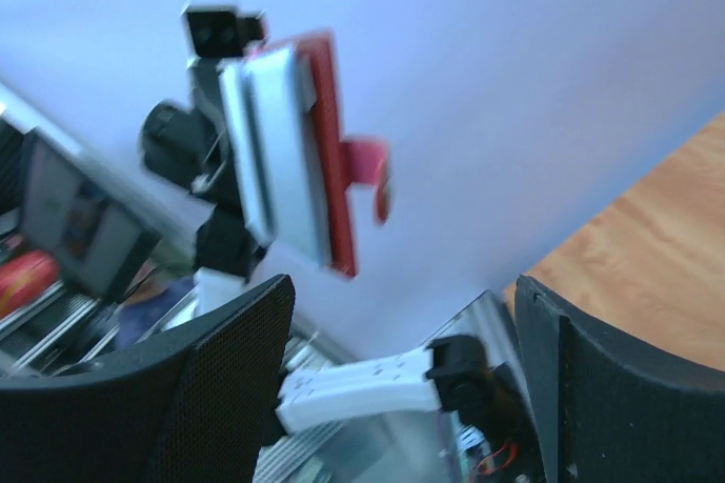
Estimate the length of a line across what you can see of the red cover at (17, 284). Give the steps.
True span ≈ 37.9 cm
Opposite edges: (5, 263), (28, 303)
Span in pixels = √((28 − 5)² + (303 − 263)²) = 46 px
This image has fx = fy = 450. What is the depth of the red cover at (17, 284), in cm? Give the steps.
Distance = focal length × true span / span in pixels = 450 × 37.9 / 46 = 370.8 cm
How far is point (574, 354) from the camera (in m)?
0.093
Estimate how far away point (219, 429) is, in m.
0.096
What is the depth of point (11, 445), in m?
0.052
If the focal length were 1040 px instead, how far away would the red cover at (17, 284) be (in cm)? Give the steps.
Distance = focal length × true span / span in pixels = 1040 × 37.9 / 46 = 856.9 cm
